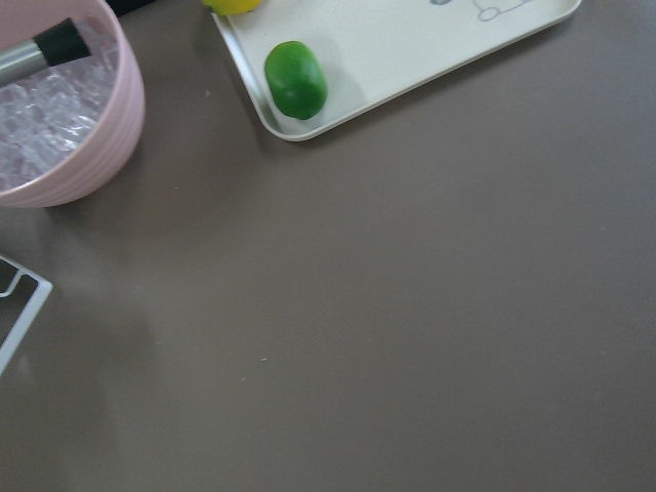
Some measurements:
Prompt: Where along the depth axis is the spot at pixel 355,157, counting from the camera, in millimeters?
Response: Approximately 412 millimeters.

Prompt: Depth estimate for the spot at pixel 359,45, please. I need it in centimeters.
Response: 43.9 centimeters from the camera.

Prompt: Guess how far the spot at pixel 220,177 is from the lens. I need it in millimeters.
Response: Close to 427 millimeters.

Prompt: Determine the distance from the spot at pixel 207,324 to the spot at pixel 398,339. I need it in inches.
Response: My estimate is 6.1 inches.

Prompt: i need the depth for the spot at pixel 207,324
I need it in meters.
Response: It's 0.392 meters away.

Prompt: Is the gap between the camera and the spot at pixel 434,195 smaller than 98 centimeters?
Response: Yes

